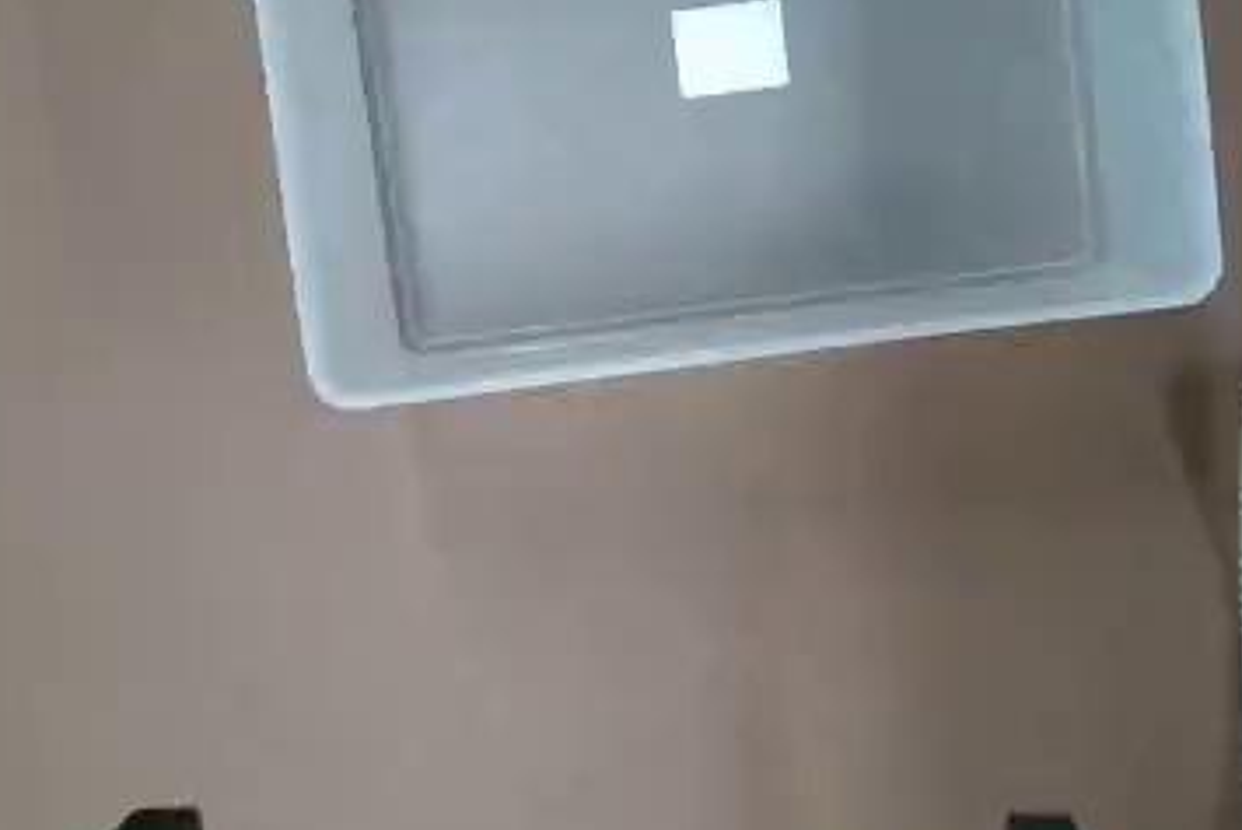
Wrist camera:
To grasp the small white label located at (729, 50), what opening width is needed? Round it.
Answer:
5 centimeters
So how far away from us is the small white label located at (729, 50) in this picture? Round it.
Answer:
57 centimeters
